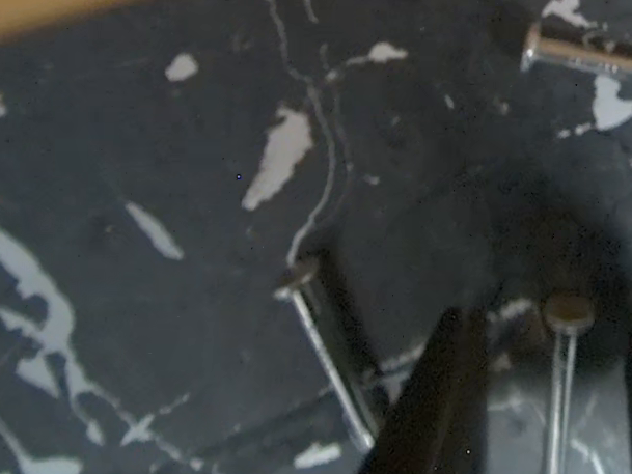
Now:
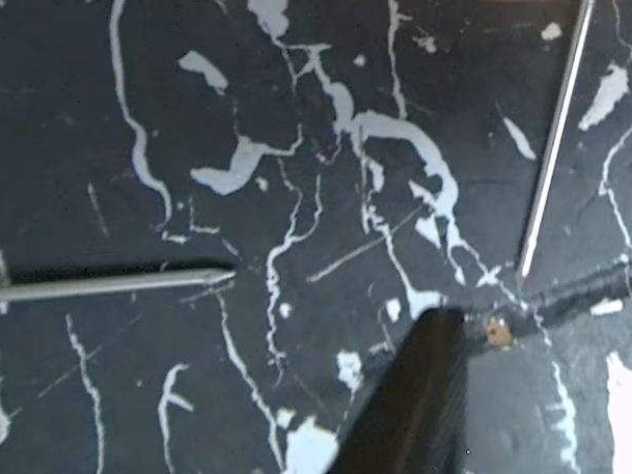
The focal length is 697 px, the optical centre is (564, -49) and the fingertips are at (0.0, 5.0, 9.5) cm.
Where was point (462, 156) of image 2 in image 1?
[71, 263]
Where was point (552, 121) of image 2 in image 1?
[200, 200]
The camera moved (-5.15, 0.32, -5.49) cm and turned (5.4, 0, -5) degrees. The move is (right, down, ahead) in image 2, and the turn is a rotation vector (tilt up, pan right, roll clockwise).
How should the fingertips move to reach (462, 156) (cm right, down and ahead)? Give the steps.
In image 1: (71, 263)
Lens distortion: small
With the camera's turn undone = (71, 263) rotated by (-5.4, 0, 5) degrees = (19, 298)
Parallax in x = 19 - 462 = -443 px
Pixels from centre = 19 - 564 = -545 px
Depth = (focal length * move right - pixels from centre * move ahead) / parallax = (697 * (-5.15) - (-545) * (-5.49)) / (-443) = (-3589.55 - 2992.05) / (-443) = -6581.6 / (-443) = 14.9 cm
Right of the camera ≈ -2.2 cm
Down from the camera ≈ 4.1 cm
From the fingertips = (right, down, depth) - fingertips = (-2.2, 4.1, 14.9) - (0.0, 5.0, 9.5) = (-2.2, -0.9, 5.4) cm
Between the fingers? no
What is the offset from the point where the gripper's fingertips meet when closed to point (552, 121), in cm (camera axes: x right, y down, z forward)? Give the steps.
In image 1: (200, 200)
Lens distortion: small
With the camera's turn undone = (200, 200) rotated by (-5.4, 0, 5) degrees = (162, 242)
Parallax in x = 162 - 552 = -390 px
Pixels from centre = 162 - 564 = -402 px
Depth = (focal length * move right - pixels from centre * move ahead) / parallax = (697 * (-5.15) - (-402) * (-5.49)) / (-390) = (-3589.55 - 2206.98) / (-390) = -5796.53 / (-390) = 14.9 cm
Right of the camera ≈ -0.3 cm
Down from the camera ≈ 3.4 cm
From the fingertips = (right, down, depth) - fingertips = (-0.3, 3.4, 14.9) - (0.0, 5.0, 9.5) = (-0.3, -1.6, 5.4) cm
Between the fingers? no
